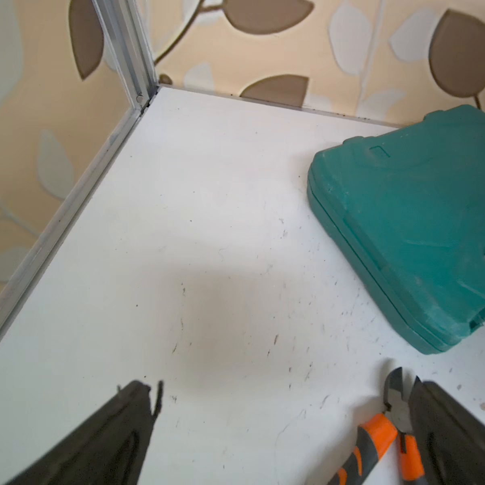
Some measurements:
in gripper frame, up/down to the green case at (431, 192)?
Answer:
Offset is 15 millimetres up.
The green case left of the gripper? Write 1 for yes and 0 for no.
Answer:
0
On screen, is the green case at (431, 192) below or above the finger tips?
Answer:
In the frame, the green case at (431, 192) is above the finger tips.
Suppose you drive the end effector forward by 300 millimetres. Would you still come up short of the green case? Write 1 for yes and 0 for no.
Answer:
0
